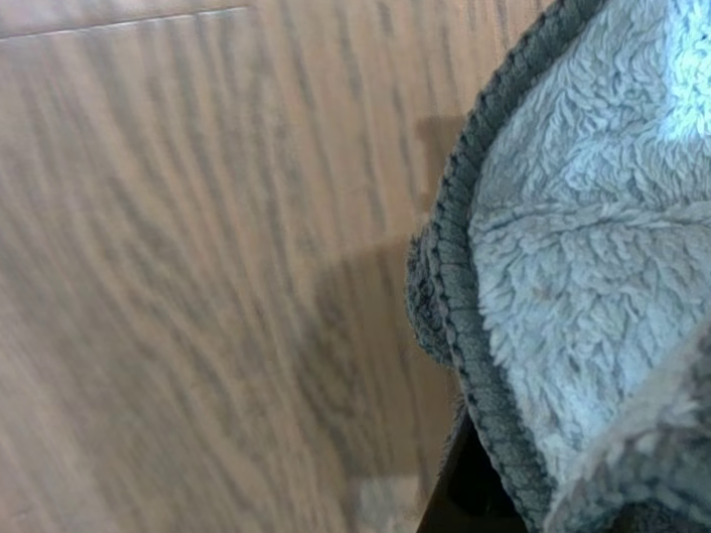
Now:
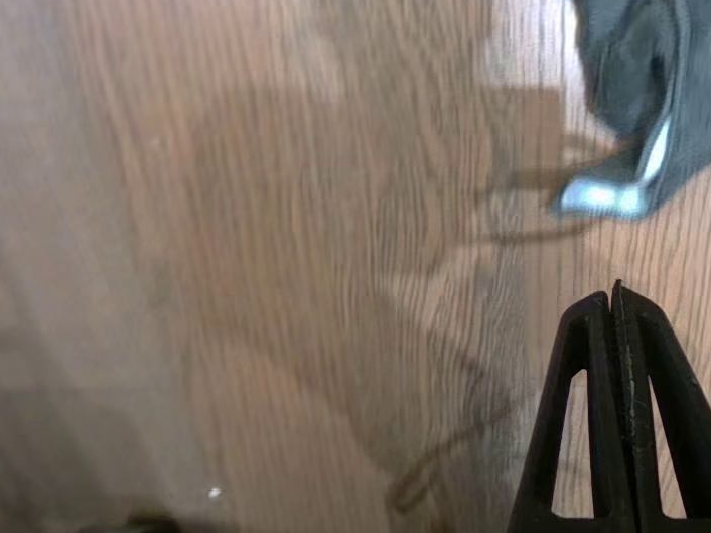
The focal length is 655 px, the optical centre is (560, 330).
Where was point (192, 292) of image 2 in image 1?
out of view
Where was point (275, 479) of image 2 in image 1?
out of view
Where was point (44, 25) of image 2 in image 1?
out of view
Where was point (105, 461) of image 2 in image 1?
out of view
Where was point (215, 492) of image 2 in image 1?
out of view
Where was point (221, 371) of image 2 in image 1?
out of view
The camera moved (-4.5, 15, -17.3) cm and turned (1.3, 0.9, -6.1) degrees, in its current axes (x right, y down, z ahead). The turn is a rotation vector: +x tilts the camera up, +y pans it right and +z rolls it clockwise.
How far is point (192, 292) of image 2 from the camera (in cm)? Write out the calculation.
Same point in image 1: out of view, so can't triangulate
Depth by eye ~ 42.7 cm
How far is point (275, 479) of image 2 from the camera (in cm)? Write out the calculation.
Same point in image 1: out of view, so can't triangulate
Depth by eye ~ 49.1 cm
